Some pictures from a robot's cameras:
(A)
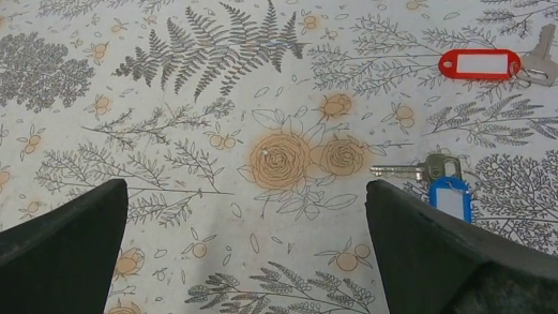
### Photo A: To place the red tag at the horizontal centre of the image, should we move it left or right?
left

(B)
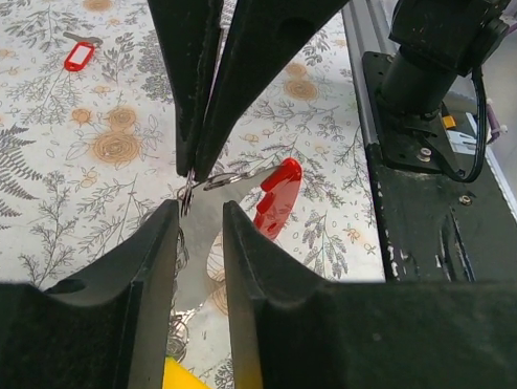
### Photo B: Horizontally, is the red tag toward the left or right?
left

